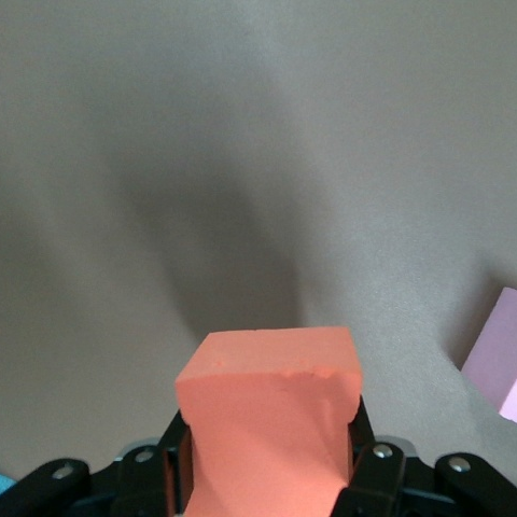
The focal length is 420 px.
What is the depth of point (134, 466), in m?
0.109
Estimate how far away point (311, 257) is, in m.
0.261
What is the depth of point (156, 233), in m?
0.263
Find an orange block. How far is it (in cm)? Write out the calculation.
Pixel: (269, 397)
Endpoints: (187, 422), (348, 422)
Size in pixels = 348 - 187 = 161 px
Physical size ~ 5.2 cm
Distance from the camera = focal length * physical size / size in pixels = 420 * 5.2 / 161 = 13.6 cm
